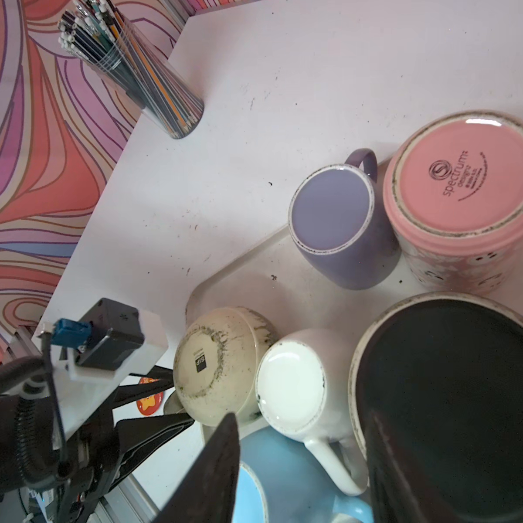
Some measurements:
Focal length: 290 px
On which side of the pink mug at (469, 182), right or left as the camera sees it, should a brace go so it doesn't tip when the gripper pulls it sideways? left
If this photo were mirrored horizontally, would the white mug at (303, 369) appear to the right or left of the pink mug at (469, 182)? right
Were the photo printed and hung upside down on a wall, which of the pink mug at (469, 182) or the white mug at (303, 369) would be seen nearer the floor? the pink mug
